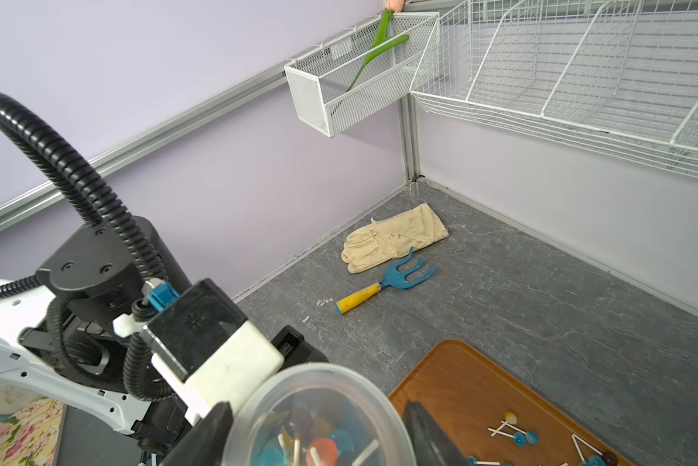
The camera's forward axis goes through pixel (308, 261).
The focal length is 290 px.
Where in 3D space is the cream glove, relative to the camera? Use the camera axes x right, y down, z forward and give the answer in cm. (16.8, -3.1, 71.5)
